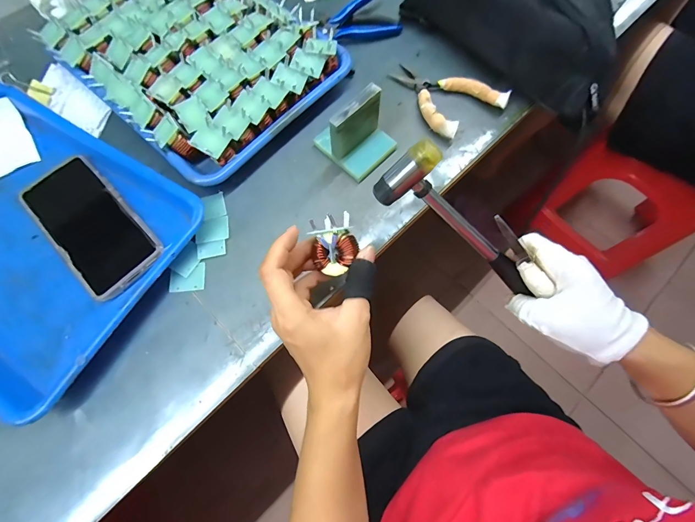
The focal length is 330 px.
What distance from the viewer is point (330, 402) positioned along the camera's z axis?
245 mm

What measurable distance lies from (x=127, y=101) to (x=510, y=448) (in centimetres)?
55.7

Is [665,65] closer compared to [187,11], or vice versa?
[187,11]

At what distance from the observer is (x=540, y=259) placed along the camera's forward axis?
0.281 m

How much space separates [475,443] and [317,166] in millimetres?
350

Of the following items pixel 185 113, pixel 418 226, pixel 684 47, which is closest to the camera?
pixel 185 113

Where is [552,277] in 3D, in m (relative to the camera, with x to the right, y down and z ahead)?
(0.174, 0.014, 0.277)

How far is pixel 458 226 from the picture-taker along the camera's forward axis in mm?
282

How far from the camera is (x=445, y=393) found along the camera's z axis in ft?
1.500

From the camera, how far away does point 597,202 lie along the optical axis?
1.219 meters

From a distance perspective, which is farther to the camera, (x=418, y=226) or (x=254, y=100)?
(x=418, y=226)

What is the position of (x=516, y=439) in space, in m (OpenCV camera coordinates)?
(0.177, 0.187, 0.342)

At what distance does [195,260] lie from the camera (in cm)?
34.3

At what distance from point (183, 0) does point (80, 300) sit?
377mm

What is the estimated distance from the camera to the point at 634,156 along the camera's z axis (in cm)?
74.1

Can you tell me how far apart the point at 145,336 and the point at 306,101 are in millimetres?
307

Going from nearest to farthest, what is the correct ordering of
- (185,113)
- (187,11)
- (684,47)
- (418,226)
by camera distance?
(185,113) → (187,11) → (684,47) → (418,226)

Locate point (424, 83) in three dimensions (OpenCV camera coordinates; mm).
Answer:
(96, -220, 406)

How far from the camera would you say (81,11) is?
0.407 metres

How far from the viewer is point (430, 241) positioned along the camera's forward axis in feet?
4.000

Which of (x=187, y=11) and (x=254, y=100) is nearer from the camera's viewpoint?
(x=254, y=100)

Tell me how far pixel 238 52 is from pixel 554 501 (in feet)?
1.809

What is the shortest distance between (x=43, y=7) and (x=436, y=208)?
575 millimetres
